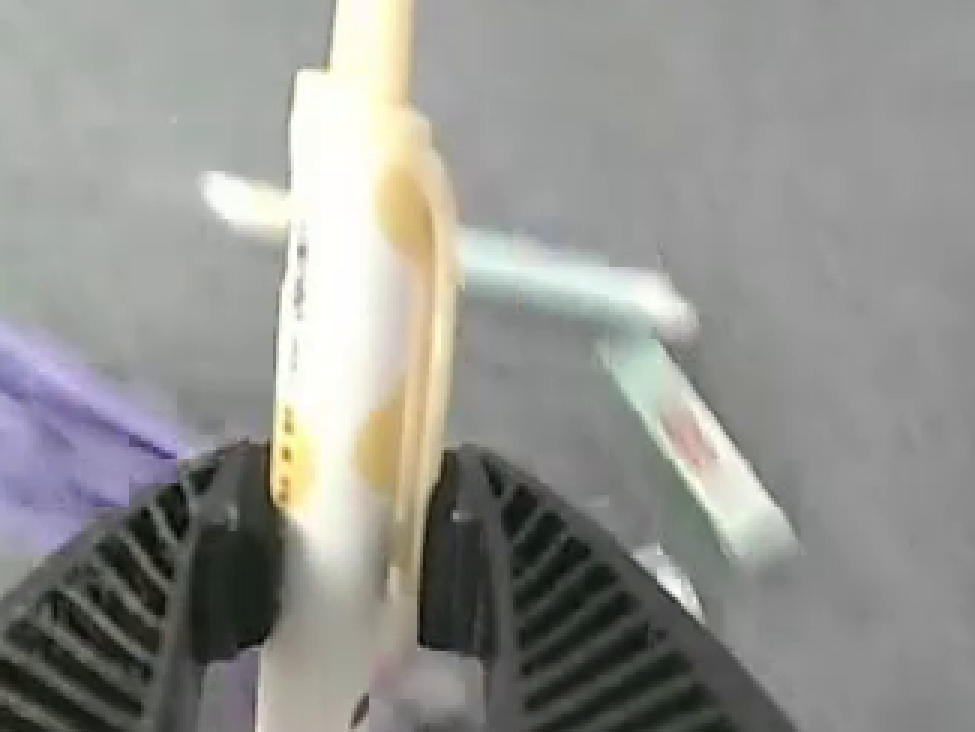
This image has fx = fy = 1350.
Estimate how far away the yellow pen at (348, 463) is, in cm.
13.2
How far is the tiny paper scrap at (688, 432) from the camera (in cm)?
37.3
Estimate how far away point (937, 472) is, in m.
0.365
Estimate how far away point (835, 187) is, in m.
0.409
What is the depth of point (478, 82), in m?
0.440
